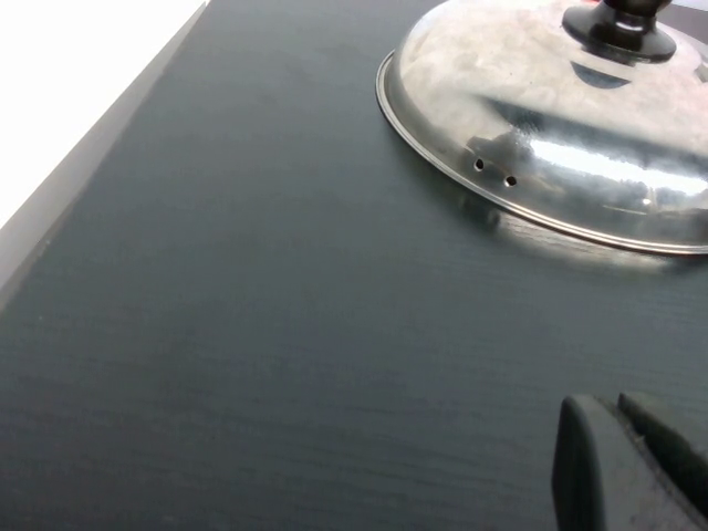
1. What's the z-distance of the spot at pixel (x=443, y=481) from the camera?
21.0cm from the camera.
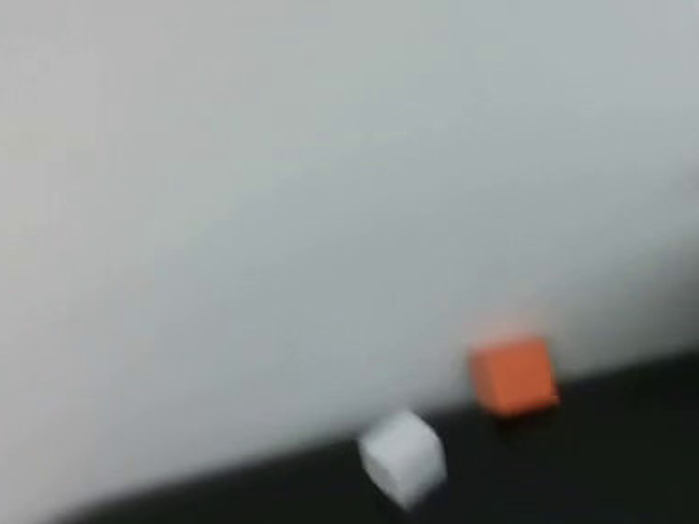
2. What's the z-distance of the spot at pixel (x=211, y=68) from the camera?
47.3cm from the camera.
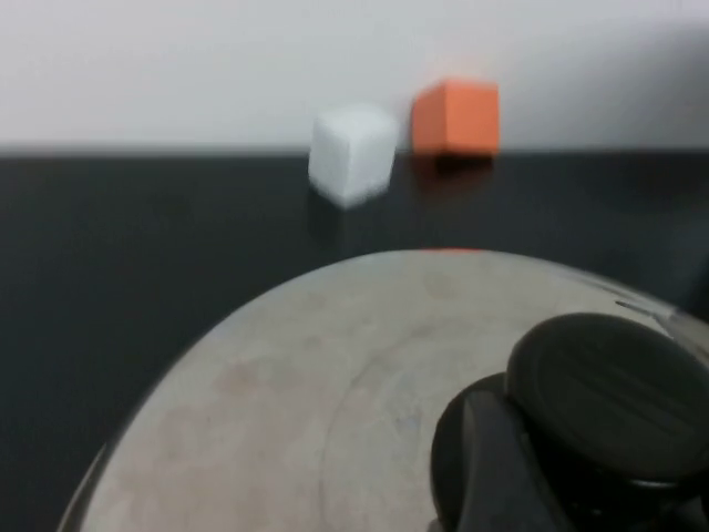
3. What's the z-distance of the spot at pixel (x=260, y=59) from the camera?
52.4cm from the camera.
